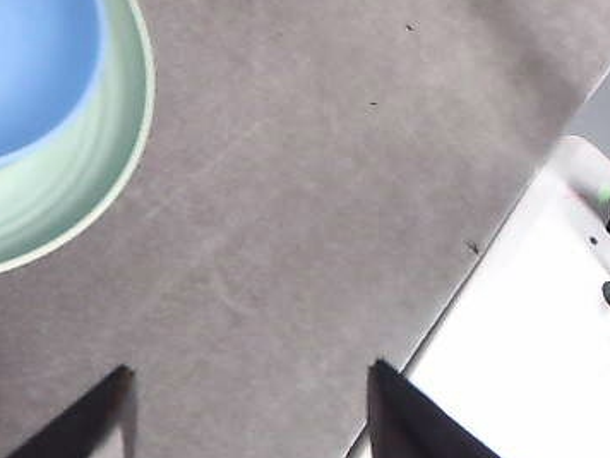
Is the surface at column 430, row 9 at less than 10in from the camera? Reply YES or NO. NO
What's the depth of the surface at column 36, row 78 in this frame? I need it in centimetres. The surface at column 36, row 78 is at a depth of 33.0cm.
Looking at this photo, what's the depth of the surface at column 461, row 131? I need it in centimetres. The distance between the lens and the surface at column 461, row 131 is 51.0cm.
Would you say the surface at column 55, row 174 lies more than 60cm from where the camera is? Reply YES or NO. NO
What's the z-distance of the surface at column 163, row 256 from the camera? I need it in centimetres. The surface at column 163, row 256 is at a depth of 36.8cm.
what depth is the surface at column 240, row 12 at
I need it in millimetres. The camera sees the surface at column 240, row 12 at a depth of 460mm.
